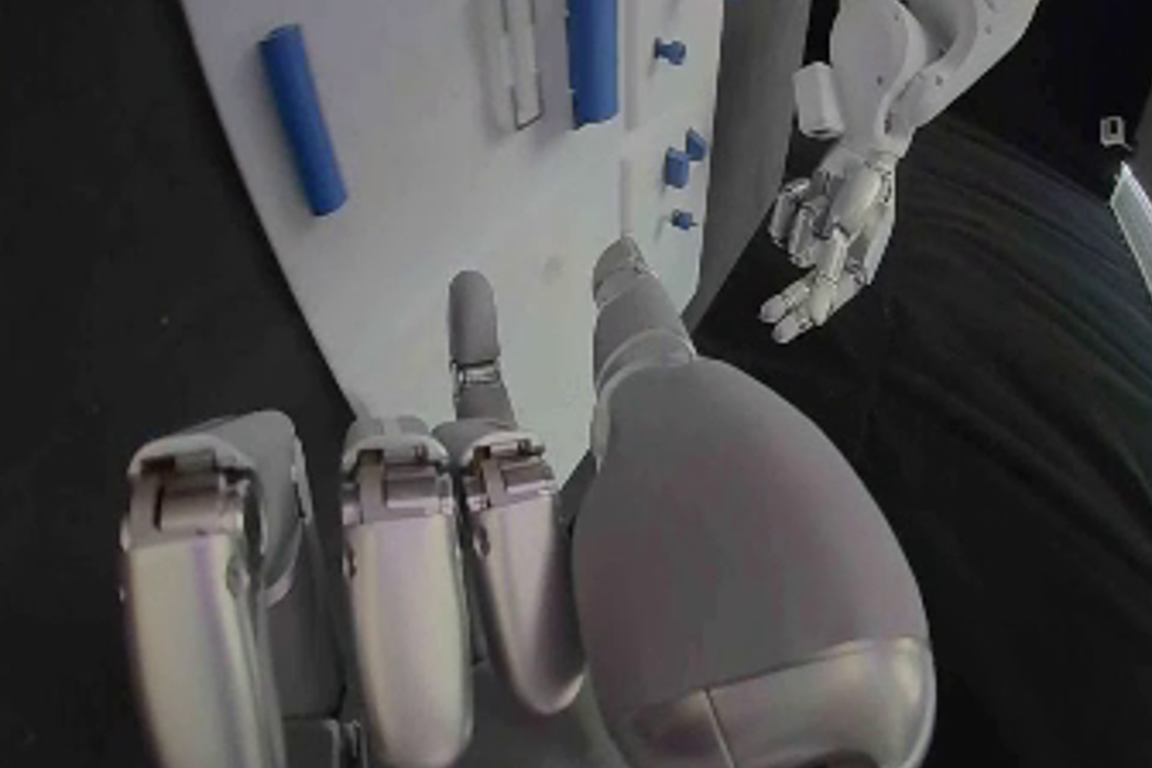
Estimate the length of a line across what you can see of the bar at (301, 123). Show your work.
Actual span ≈ 5.1 cm
Edges: (276, 28), (326, 213)
Span in the image = √((326 - 276)² + (213 - 28)²) = 192 px
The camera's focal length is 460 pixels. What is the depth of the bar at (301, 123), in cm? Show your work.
Distance = focal length · actual span / span in the image = 460 · 5.1 / 192 = 12.2 cm
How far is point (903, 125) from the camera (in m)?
0.33
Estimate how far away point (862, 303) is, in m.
1.10
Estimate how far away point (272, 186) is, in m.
0.13
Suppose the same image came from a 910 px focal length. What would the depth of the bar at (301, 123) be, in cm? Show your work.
Distance = focal length · actual span / span in the image = 910 · 5.1 / 192 = 24.2 cm
